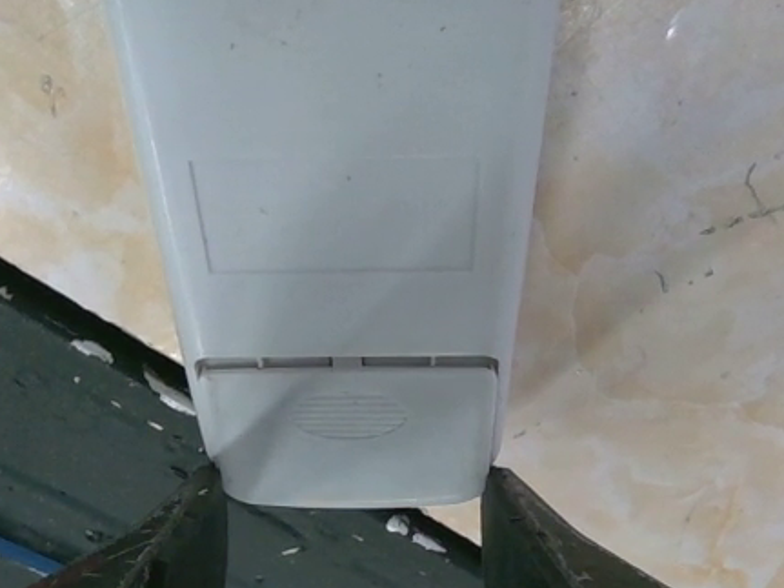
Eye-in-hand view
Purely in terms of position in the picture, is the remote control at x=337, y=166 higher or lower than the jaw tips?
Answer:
higher
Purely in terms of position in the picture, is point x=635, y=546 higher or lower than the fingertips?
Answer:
lower
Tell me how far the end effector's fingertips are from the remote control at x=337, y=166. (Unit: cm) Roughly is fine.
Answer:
7 centimeters
